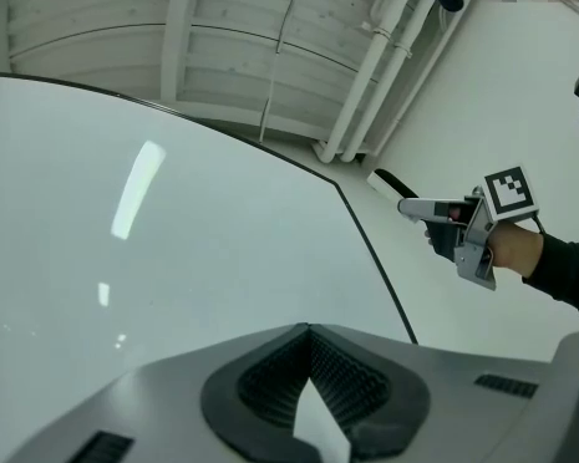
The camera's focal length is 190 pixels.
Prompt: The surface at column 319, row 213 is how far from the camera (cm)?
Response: 37.1cm.

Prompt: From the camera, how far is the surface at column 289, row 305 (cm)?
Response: 20.1cm.

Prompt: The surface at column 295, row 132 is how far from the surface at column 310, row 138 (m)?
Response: 0.276m.

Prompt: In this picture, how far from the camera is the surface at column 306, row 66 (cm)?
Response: 116.5cm.

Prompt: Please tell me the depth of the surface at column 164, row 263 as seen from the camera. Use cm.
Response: 15.9cm.

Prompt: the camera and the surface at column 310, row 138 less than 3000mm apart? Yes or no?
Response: Yes.

